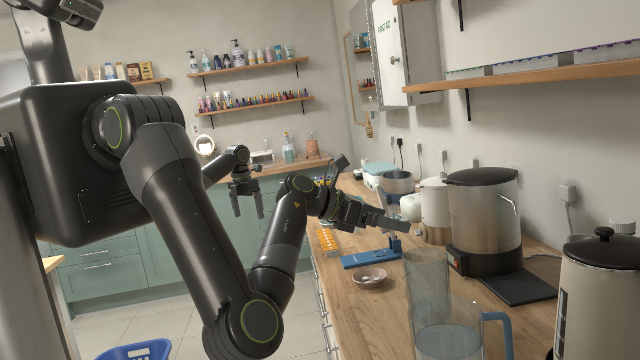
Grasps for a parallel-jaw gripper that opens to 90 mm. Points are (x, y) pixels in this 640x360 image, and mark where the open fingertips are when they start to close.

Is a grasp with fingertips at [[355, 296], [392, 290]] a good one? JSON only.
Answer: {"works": false, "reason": "misses"}

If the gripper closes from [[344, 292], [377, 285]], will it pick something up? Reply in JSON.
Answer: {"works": false, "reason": "slips"}

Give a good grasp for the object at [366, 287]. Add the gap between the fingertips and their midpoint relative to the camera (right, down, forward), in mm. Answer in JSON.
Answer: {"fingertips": [[356, 290], [388, 283]], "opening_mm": 84, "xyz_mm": [130, 265, 1048]}

